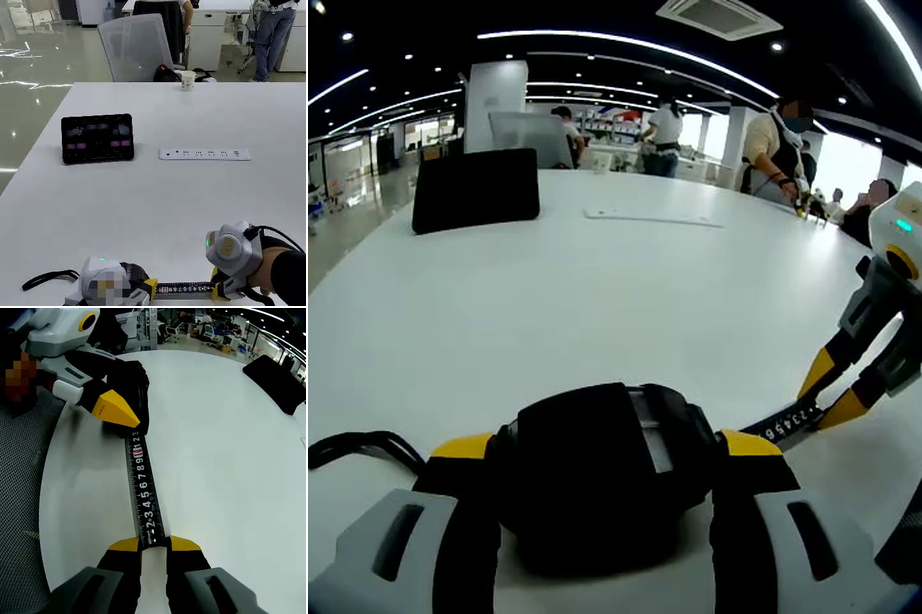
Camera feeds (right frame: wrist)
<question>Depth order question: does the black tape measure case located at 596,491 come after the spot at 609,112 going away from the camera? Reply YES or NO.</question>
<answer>NO</answer>
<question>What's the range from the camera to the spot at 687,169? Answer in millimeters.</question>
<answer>3189 mm</answer>
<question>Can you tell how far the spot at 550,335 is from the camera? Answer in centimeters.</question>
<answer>21.7 cm</answer>
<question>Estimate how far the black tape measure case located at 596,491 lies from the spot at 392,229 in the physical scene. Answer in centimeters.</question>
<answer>57.9 cm</answer>
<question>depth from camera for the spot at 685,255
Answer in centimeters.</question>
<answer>38.5 cm</answer>
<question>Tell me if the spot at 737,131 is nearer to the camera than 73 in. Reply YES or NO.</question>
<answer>NO</answer>
